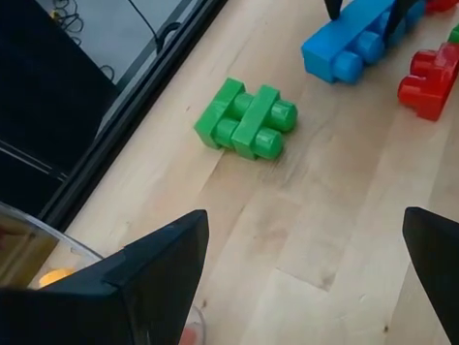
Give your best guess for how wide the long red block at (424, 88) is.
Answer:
4.1 cm
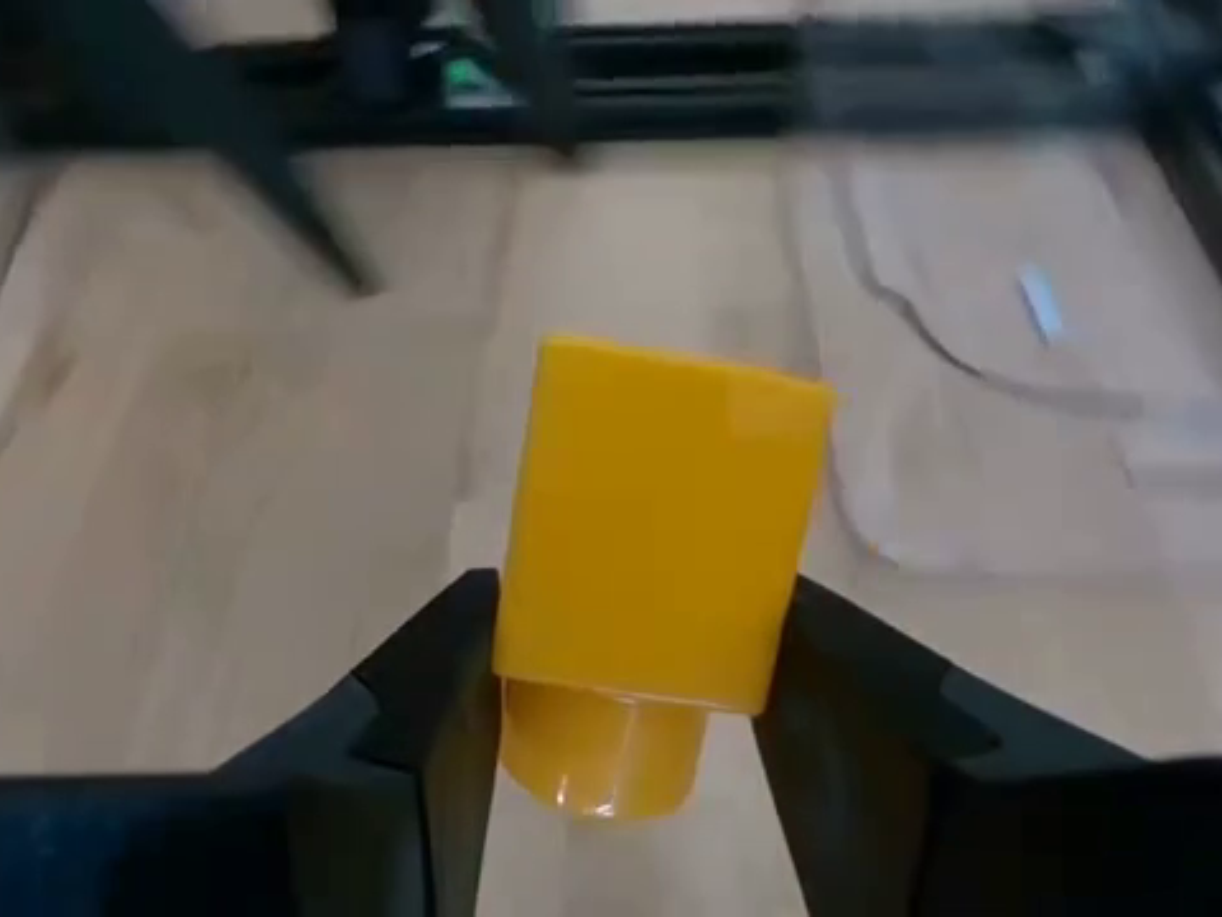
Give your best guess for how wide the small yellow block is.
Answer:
3.1 cm
